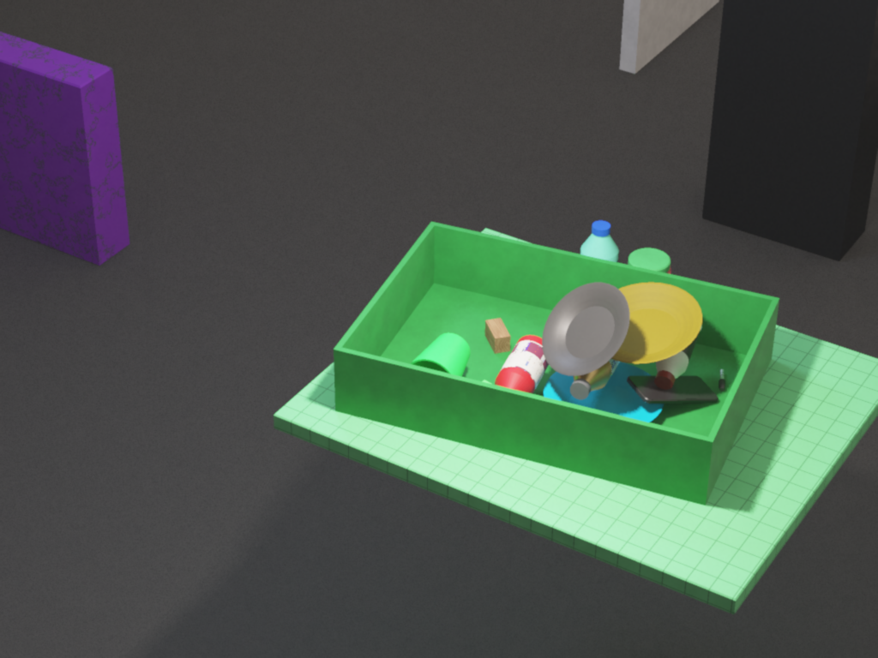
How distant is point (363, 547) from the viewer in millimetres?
3945

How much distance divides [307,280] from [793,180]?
119.6 centimetres

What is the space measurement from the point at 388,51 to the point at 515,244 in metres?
2.526

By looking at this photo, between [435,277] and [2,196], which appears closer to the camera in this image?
[435,277]

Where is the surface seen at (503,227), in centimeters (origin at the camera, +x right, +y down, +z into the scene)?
(16.2, -25.4, 493.0)

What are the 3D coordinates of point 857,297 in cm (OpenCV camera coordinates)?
(99.4, -7.4, 468.7)

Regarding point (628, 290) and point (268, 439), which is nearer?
point (628, 290)

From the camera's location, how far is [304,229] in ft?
16.128

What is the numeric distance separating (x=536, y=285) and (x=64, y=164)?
5.668 feet

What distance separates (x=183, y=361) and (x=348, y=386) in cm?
146.2

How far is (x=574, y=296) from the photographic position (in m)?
3.100

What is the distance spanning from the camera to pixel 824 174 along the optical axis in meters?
4.709

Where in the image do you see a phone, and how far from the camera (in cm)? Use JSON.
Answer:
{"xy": [676, 394], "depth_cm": 308.7}

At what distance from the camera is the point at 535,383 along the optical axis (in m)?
3.052

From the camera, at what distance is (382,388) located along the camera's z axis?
3.035m

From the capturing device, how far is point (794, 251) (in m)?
4.850

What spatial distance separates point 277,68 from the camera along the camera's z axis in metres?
5.616

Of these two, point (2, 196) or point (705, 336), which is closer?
point (705, 336)

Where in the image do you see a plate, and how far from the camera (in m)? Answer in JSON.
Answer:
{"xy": [658, 322], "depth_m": 3.120}
